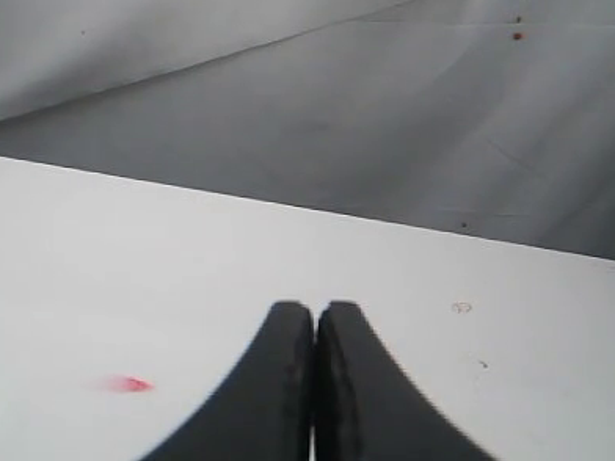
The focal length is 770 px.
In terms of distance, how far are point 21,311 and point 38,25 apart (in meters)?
0.562

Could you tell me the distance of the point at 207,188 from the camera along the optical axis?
106.5cm

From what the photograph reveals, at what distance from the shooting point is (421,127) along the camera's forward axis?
99.8 cm

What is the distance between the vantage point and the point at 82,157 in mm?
1058

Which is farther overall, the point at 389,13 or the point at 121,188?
the point at 389,13

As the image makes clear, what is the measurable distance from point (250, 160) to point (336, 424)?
962mm

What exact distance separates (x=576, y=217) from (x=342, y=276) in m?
0.522

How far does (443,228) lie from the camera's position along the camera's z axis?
1.061 meters

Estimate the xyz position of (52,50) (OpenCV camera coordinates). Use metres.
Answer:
(-0.326, -0.230, 0.979)

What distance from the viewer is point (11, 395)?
0.450 metres

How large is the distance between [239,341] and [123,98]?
0.581 m

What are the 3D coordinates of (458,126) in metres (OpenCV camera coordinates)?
(0.195, -0.135, 0.992)

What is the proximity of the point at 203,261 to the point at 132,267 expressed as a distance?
0.056 meters

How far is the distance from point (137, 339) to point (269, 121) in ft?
1.791

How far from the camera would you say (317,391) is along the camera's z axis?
0.339 ft

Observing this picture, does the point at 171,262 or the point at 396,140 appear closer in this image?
the point at 171,262

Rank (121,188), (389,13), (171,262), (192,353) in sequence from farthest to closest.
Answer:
(389,13) → (121,188) → (171,262) → (192,353)

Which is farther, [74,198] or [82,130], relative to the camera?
[82,130]

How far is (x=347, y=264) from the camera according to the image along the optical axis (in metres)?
0.643

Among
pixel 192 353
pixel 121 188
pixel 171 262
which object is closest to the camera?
pixel 192 353

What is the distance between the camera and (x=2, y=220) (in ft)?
2.094

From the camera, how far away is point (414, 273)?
645mm

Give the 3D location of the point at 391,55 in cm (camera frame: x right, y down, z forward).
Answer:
(10.5, -21.9, 95.7)
